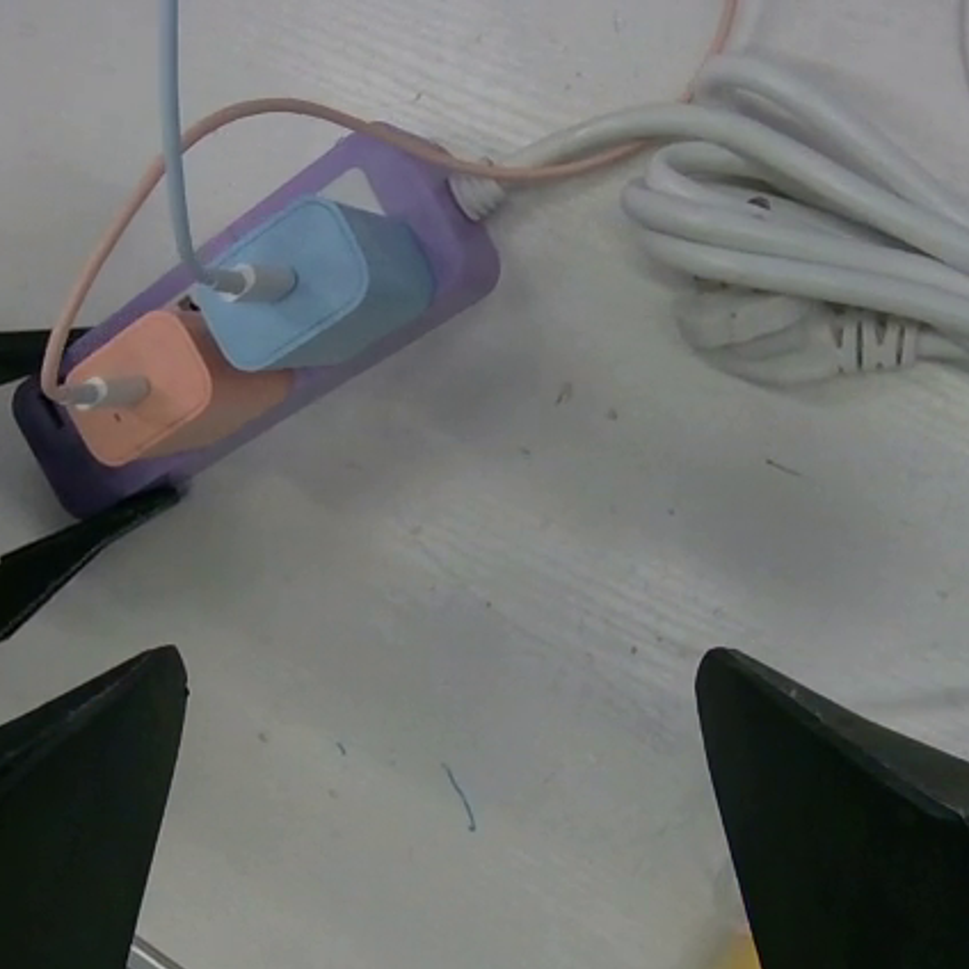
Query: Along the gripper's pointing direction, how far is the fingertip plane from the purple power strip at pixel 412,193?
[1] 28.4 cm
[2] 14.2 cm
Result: [2] 14.2 cm
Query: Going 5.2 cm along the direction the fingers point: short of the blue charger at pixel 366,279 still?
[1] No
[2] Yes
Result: [2] Yes
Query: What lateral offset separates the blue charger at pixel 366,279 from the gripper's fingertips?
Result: 1.6 cm left
